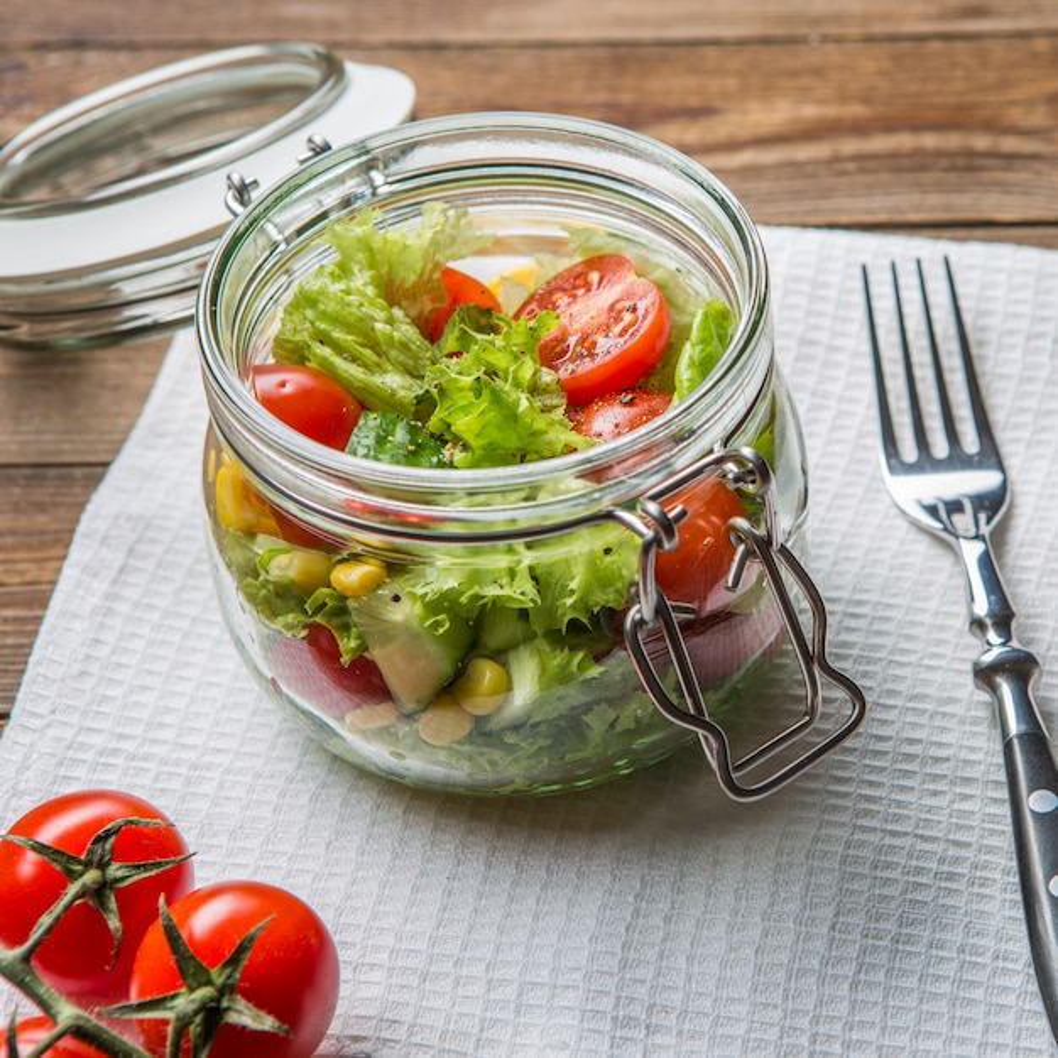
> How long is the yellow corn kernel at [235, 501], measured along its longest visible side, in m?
Around 0.013 metres.
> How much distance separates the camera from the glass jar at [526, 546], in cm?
Around 39.5 centimetres.
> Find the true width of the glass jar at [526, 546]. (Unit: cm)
Around 10.5 centimetres.
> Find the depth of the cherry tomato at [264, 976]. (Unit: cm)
Around 38.7 centimetres.
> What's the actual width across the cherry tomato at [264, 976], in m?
Around 0.034 metres.
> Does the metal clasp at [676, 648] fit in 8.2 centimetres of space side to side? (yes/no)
Yes.
